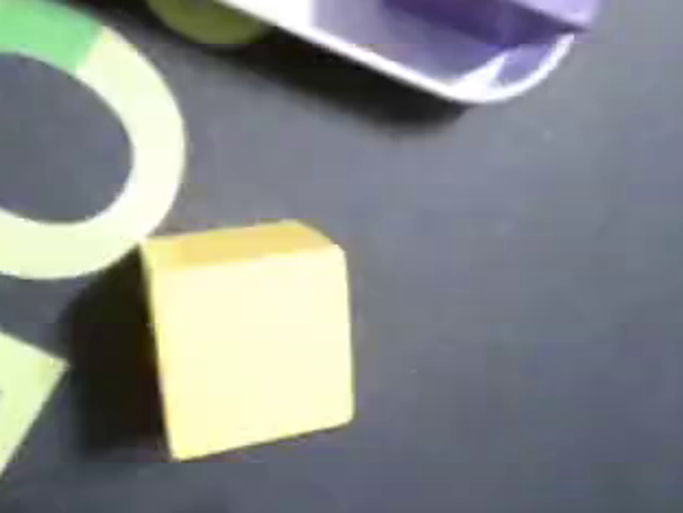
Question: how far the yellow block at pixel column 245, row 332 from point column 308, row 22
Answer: 5 cm

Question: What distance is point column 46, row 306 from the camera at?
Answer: 12 cm

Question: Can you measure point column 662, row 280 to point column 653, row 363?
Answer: 2 cm

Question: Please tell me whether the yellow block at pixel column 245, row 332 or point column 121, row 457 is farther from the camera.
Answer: point column 121, row 457

